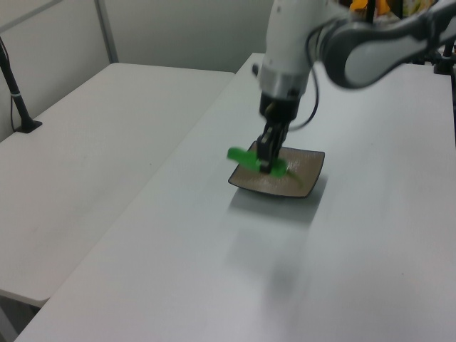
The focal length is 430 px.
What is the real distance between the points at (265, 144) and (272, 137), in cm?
3.0
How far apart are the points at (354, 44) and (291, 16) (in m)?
0.116
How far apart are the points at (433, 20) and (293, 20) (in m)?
0.209
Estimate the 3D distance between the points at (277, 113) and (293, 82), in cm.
7.0
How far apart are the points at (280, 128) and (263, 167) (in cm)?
8.5
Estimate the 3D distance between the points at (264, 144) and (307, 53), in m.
0.181
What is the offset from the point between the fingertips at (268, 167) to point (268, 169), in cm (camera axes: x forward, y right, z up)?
-3.1, -0.3, -0.5
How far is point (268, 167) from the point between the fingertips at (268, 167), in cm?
3.4
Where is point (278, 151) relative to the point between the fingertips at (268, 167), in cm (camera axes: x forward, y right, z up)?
-0.6, 2.0, 3.3
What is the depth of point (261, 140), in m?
0.813
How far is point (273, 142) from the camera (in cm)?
85.2
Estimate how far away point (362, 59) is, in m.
0.653
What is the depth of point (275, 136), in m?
0.839
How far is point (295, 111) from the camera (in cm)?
81.2
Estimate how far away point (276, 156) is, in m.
0.920
